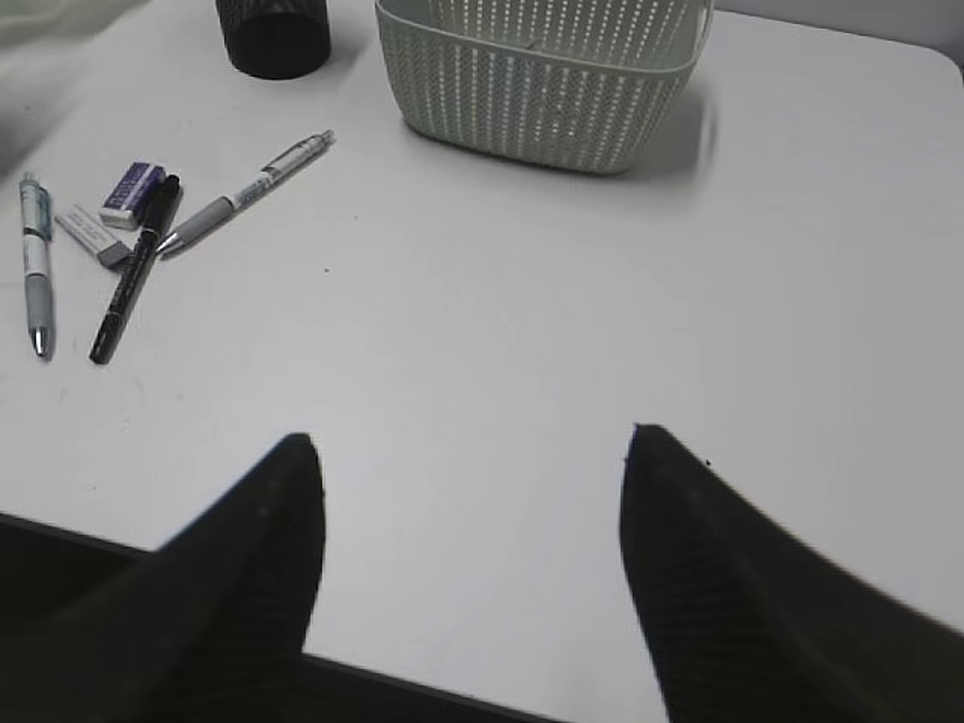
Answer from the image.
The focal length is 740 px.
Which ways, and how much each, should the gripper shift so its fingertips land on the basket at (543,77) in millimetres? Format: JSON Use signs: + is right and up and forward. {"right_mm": 45, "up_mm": 31, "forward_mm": 355}
